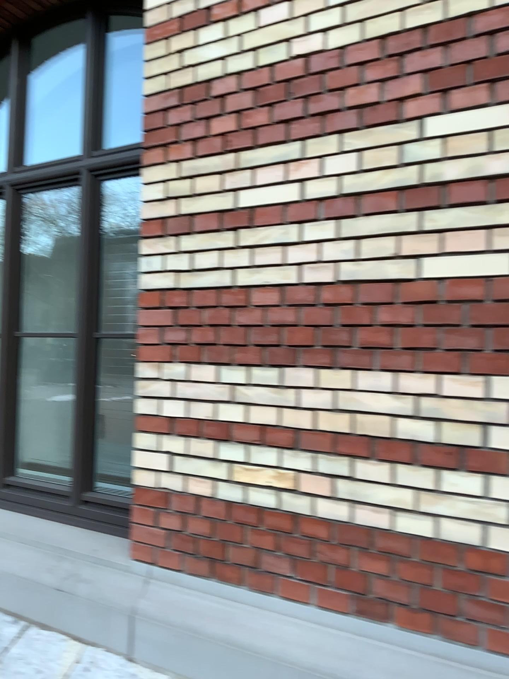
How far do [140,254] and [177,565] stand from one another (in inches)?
46.6

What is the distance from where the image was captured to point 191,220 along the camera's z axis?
6.94 ft

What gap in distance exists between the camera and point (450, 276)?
1.65 m

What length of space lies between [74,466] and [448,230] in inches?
77.6

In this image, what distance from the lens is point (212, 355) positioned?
2045 millimetres

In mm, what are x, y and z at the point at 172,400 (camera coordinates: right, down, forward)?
(-307, 259, 2127)

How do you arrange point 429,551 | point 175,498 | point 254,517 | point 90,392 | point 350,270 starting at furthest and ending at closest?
point 90,392 → point 175,498 → point 254,517 → point 350,270 → point 429,551

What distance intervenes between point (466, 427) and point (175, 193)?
1347 mm

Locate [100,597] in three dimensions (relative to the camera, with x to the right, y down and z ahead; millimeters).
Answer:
(-582, 1009, 2141)

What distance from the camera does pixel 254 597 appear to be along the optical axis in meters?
1.92

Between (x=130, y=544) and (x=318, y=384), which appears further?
(x=130, y=544)

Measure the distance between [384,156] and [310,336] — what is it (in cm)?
62

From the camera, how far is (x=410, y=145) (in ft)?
5.66

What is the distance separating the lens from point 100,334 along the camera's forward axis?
9.00 ft

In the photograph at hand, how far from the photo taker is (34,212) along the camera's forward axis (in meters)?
2.83

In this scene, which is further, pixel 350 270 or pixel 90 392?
pixel 90 392

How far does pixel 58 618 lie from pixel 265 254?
1671 mm

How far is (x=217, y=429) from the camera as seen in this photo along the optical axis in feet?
6.65

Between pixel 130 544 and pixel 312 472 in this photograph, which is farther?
pixel 130 544

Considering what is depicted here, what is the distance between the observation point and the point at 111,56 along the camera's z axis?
112 inches

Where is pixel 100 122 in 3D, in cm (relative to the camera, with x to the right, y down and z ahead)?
(-76, -105, 281)

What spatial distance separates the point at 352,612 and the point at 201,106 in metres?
1.84

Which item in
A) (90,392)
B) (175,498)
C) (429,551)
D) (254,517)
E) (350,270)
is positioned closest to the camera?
(429,551)
